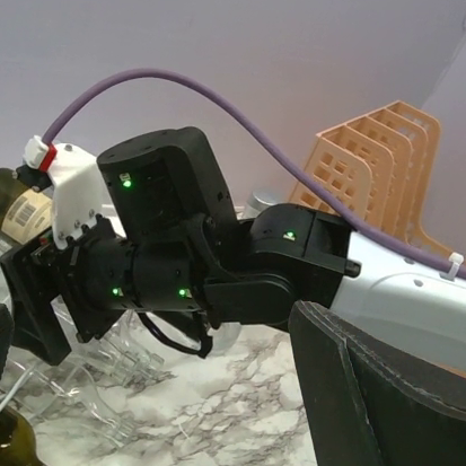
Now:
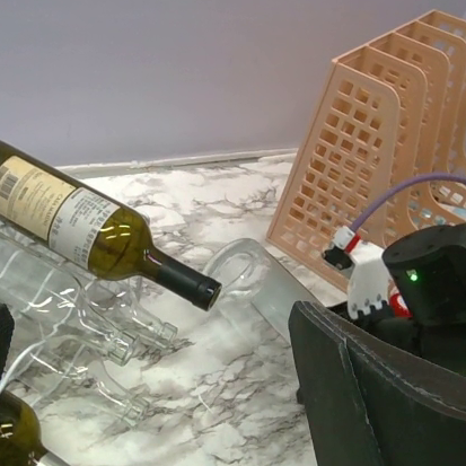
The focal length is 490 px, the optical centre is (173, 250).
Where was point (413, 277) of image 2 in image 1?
moved
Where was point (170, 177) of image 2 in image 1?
hidden
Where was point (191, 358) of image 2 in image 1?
[173, 389]
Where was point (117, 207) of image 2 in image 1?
hidden
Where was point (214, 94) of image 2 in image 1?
hidden
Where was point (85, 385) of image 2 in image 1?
[76, 406]
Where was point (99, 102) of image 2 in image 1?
[101, 147]
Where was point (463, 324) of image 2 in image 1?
moved
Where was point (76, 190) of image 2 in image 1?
hidden
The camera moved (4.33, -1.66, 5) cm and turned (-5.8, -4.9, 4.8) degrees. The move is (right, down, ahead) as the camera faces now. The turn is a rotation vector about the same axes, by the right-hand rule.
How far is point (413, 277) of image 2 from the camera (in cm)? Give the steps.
In image 1: it moved, so can't triangulate
Estimated depth ≈ 36.9 cm
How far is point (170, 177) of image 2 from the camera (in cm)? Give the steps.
In image 1: hidden, so can't triangulate
Estimated depth ≈ 79.7 cm
